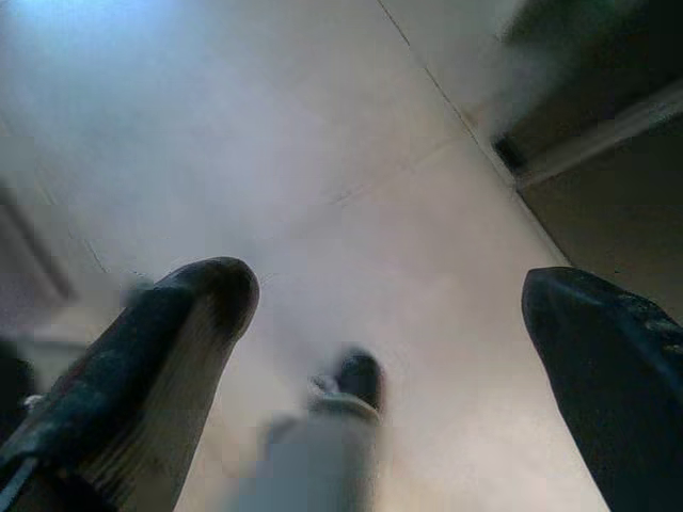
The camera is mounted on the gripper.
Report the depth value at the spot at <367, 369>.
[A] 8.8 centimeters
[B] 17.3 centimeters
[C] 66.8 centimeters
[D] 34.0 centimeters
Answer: [C] 66.8 centimeters
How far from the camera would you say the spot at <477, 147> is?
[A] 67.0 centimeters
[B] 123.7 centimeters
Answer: [A] 67.0 centimeters
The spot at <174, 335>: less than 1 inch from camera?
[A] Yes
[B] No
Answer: [B] No
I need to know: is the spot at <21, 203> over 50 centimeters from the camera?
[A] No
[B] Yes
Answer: [B] Yes
